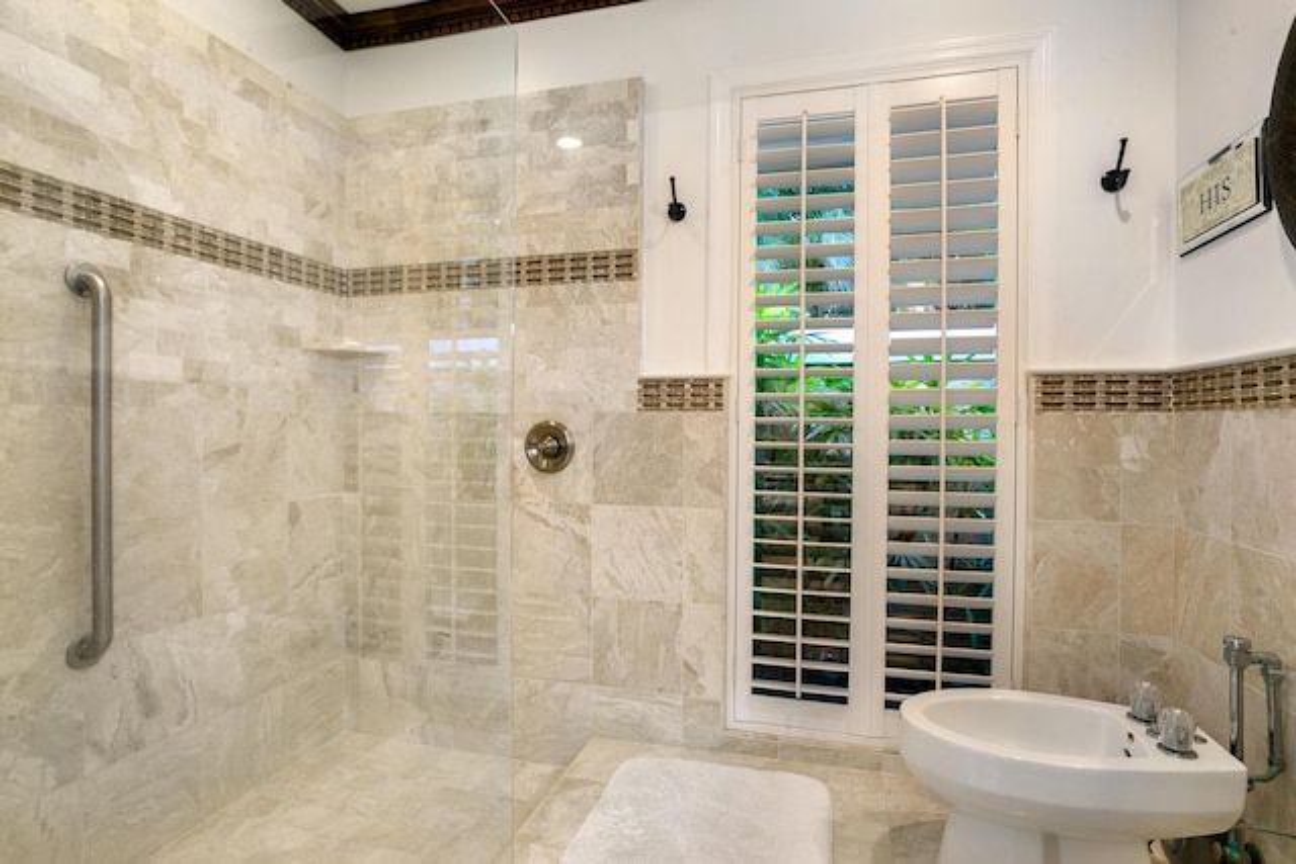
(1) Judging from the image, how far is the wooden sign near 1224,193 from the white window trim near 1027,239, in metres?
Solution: Taking depth into account, the wooden sign near 1224,193 and the white window trim near 1027,239 are 0.45 meters apart.
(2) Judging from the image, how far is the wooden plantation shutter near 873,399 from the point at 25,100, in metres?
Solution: Taking depth into account, the wooden plantation shutter near 873,399 and the point at 25,100 are 2.16 meters apart.
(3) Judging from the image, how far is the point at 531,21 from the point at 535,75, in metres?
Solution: Taking depth into account, the point at 531,21 and the point at 535,75 are 0.19 meters apart.
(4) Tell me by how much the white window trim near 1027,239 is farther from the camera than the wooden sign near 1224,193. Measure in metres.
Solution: Relative to the camera, the white window trim near 1027,239 is deeper than the wooden sign near 1224,193 by 0.31 meters.
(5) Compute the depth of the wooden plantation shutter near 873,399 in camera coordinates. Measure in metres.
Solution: The wooden plantation shutter near 873,399 lies at roughly 2.22 meters from the camera.
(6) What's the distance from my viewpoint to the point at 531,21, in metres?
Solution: The point at 531,21 is at a depth of 2.51 meters.
